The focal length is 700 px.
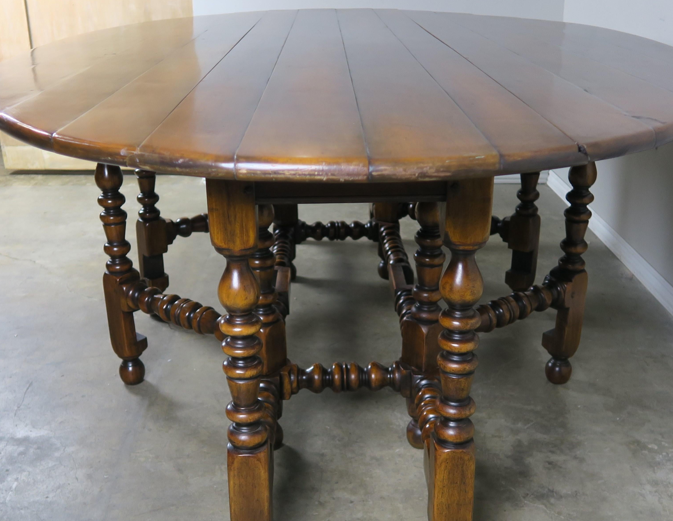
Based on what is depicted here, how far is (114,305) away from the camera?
64.6 inches

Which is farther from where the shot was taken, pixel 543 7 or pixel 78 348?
pixel 543 7

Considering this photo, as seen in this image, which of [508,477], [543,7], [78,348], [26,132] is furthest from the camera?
[543,7]

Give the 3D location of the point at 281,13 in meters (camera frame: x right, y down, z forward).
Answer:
(-0.17, -0.75, 2.14)

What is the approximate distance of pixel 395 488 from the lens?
133cm

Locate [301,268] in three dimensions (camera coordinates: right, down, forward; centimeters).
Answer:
(-12, 3, 239)

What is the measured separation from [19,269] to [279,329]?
1363 millimetres

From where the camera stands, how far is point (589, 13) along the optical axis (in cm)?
281

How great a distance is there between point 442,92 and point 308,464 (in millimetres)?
791

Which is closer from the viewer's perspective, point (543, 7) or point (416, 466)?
point (416, 466)

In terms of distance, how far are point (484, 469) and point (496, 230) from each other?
882 millimetres

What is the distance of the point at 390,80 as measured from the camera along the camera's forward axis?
1121 mm

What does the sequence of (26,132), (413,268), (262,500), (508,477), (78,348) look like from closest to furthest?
1. (26,132)
2. (262,500)
3. (508,477)
4. (78,348)
5. (413,268)

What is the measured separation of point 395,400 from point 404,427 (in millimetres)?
118

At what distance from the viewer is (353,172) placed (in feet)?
2.43

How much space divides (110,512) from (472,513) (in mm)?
658

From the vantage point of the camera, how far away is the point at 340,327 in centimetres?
198

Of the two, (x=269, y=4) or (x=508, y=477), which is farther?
(x=269, y=4)

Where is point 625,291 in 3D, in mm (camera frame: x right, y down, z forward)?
(907, 96, 2156)

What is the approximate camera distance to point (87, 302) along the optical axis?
2151mm

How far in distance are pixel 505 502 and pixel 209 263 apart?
143 centimetres

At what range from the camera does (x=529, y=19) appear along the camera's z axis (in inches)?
76.3

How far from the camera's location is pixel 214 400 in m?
1.65
